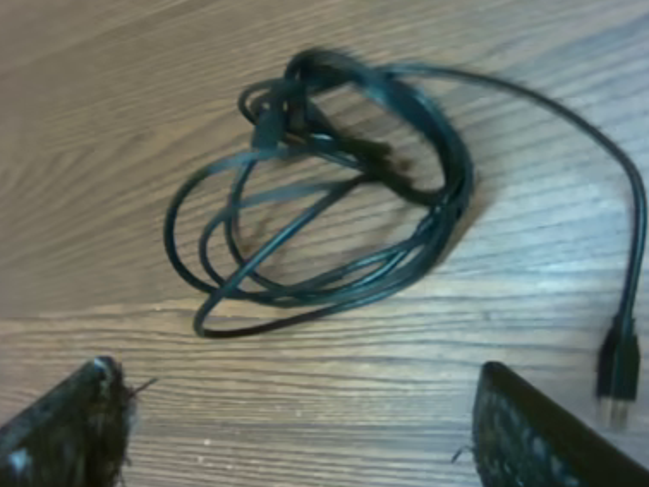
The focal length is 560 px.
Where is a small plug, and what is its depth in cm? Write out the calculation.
Pixel: (617, 364)
Edges: (615, 429), (621, 319)
Apparent span = √((621 - 615)² + (429 - 319)²) = 110 px
True span ≈ 4.8 cm
Distance from the camera = focal length × true span / apparent span = 560 × 4.8 / 110 = 24.4 cm
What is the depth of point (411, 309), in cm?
29.2
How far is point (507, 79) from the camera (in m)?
0.291
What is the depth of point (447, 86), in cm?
30.5
